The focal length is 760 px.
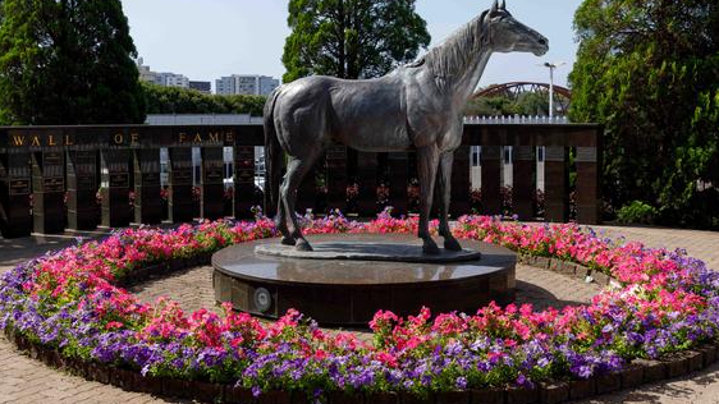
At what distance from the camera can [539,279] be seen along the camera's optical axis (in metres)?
10.8

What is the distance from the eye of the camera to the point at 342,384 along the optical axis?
19.1 feet

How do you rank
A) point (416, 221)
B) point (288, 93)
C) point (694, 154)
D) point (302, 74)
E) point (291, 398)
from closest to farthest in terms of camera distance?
point (291, 398)
point (288, 93)
point (416, 221)
point (694, 154)
point (302, 74)

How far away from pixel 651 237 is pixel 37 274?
37.5 ft

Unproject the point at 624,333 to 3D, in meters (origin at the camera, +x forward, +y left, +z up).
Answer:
(6.83, -2.41, -1.19)

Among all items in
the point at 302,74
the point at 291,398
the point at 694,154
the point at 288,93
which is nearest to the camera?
the point at 291,398

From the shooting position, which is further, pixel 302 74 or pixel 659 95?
pixel 302 74

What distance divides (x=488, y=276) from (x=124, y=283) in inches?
197

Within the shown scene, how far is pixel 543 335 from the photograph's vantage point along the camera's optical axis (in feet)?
21.4

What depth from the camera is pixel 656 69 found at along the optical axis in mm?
16689

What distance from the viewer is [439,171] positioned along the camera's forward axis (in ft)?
30.9

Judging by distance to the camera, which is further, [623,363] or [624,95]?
[624,95]

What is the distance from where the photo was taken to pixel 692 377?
21.7 feet

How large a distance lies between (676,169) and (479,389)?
12446 millimetres

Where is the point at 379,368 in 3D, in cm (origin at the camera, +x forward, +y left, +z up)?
(598, -16, -132)

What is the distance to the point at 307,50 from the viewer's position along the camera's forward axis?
20334mm

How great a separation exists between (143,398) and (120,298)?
4.95 ft

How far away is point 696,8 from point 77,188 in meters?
14.0

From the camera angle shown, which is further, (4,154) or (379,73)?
(379,73)

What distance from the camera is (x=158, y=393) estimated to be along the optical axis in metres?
6.23

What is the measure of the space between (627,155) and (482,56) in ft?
33.0

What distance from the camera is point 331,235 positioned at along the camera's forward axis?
1122 cm

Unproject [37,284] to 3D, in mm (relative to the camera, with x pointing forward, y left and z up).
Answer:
(8588, 3630, -931)
